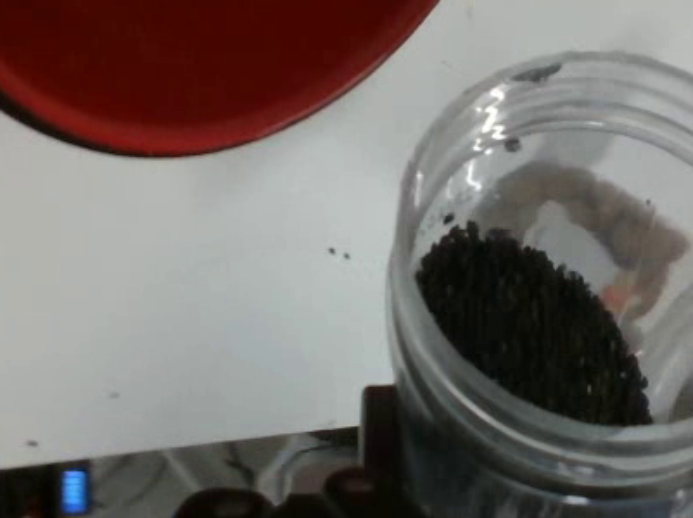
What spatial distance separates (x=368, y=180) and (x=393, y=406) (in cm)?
23.6

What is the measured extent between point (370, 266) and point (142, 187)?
137 mm

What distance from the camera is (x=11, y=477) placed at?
744 mm

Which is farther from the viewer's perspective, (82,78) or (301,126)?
(301,126)

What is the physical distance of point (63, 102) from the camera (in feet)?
0.716

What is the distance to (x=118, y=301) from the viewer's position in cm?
35.5

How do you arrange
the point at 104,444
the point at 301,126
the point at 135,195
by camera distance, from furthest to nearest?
the point at 104,444 → the point at 301,126 → the point at 135,195

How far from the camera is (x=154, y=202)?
339 millimetres

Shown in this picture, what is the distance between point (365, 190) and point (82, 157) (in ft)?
0.424

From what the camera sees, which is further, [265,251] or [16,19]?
[265,251]

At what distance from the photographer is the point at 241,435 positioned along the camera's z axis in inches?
17.99

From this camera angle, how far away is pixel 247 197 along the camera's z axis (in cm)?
36.6

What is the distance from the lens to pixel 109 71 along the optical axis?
238mm

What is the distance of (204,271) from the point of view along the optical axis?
0.375 metres

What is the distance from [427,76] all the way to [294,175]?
63 millimetres

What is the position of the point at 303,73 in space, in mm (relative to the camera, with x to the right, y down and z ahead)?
(-11, -46, 264)

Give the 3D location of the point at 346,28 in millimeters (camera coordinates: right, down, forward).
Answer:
(0, -58, 269)

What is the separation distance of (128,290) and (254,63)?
0.397 ft

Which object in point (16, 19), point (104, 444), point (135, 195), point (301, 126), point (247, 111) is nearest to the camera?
point (16, 19)

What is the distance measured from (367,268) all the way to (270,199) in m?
0.081

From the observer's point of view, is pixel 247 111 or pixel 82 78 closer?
pixel 82 78

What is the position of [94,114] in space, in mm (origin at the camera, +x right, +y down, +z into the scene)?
(-53, -30, 225)

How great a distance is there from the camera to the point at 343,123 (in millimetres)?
376
